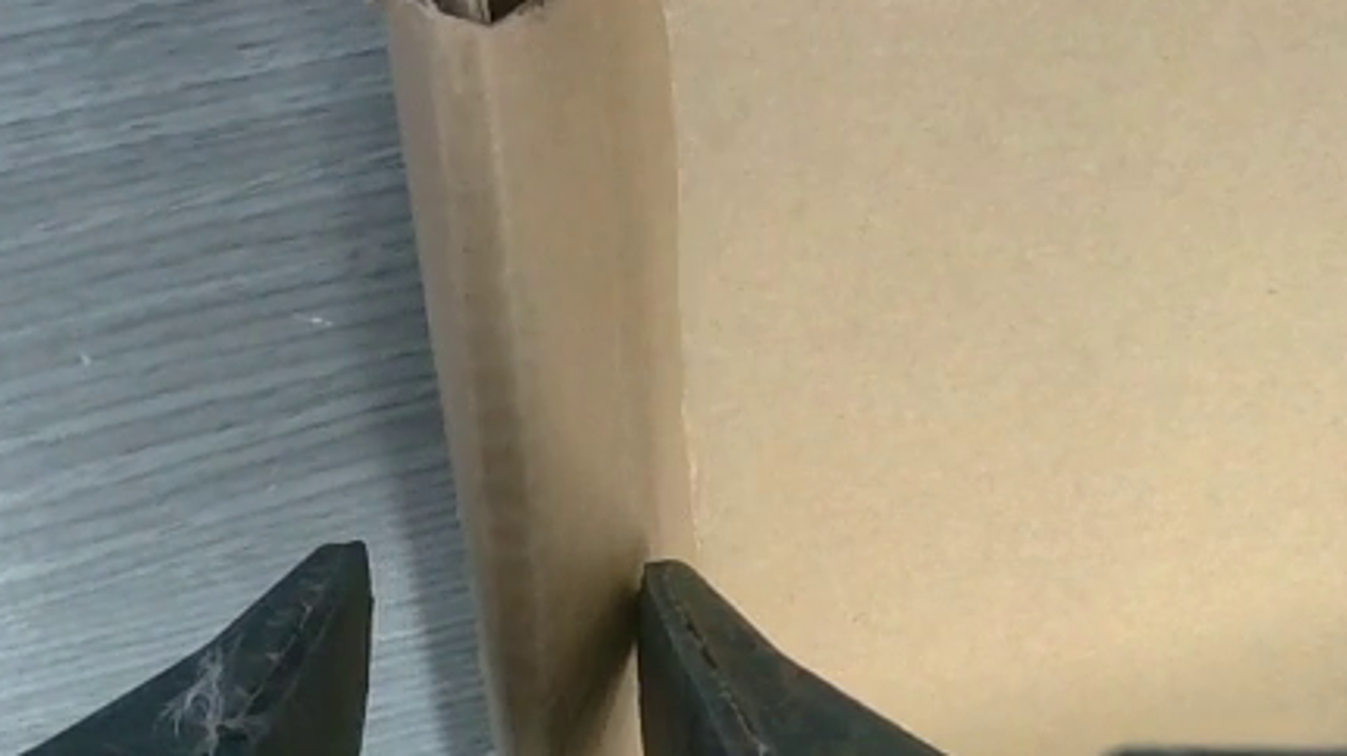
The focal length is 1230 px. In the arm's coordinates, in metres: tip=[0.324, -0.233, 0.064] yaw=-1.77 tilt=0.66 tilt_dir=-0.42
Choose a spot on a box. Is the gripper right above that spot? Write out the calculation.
Box: at (961, 223)
Going straight down, the gripper lands at: (489, 563)
Offset right in the picture: about 0.076 m
Offset up in the picture: about 0.038 m
Picture right, in the arm's axes = (cos(yaw), sin(yaw)) = (cos(-1.77), sin(-1.77)) = (-0.198, -0.980)
Picture up, in the arm's axes = (-sin(yaw), cos(yaw)) = (0.980, -0.198)
Move = offset right * picture right + offset up * picture up = 0.076 * (-0.198, -0.980) + 0.038 * (0.980, -0.198) = (0.022, -0.082) m
Goal = tip + move = (0.324, -0.233) + (0.022, -0.082) = (0.346, -0.315) m
Length of the move = sqrt(0.022^2 + (-0.082)^2) = 0.085 m
Lined up (within 0.02 m)? 0.085 >= 0.02, so no
